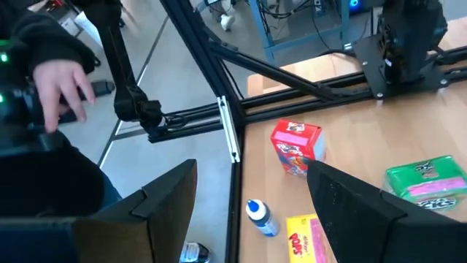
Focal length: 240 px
[INFO] width across the red carton seen at <297, 138> (cm): 8.8
[INFO] depth to the red carton seen at <297, 138> (cm): 37.2
